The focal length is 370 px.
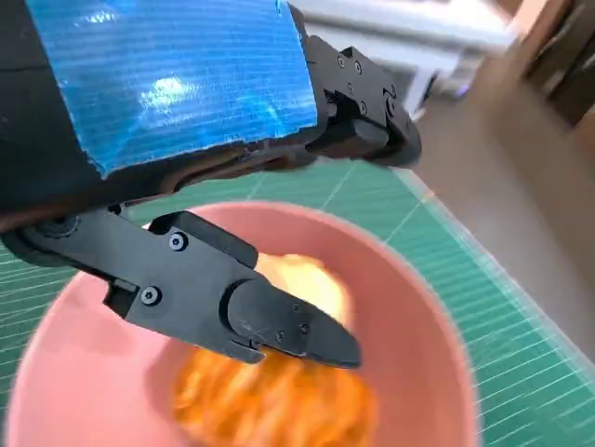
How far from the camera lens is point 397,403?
197 millimetres

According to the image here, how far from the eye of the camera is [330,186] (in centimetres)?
41.6

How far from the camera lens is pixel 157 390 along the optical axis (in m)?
0.19

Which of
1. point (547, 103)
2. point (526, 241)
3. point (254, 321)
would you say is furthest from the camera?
point (547, 103)

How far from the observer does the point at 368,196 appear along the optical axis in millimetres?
412

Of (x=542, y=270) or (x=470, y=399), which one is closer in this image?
(x=470, y=399)

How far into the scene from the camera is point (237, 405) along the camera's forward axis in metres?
0.18

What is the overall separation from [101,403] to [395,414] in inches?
5.83

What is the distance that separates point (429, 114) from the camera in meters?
2.03

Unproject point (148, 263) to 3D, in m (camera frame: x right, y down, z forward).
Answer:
(-0.032, 0.008, 0.080)

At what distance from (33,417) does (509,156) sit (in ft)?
6.88

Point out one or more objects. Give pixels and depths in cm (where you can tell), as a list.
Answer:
- pale roll (302, 284)
- orange-brown loaf (274, 401): 17.9 cm

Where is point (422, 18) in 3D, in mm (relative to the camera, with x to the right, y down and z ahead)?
(301, -493, 859)

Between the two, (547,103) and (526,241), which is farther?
(547,103)

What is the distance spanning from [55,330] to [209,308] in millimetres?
107

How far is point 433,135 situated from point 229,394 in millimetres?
1908

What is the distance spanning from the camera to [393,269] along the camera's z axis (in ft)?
0.70

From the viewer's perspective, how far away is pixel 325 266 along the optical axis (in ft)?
0.77
